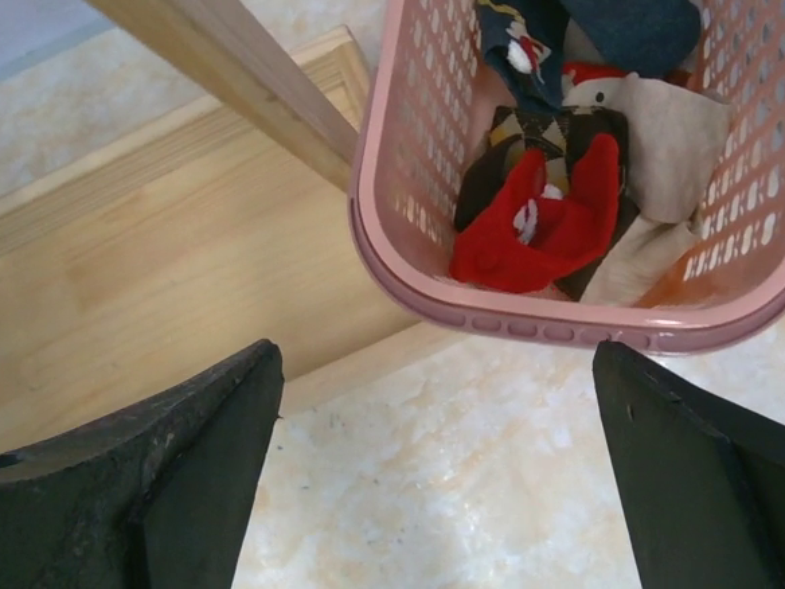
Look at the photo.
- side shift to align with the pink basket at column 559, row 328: right: 5 centimetres
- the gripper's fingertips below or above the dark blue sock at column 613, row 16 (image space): below
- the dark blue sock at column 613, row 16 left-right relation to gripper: right
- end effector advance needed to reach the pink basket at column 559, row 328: 5 centimetres
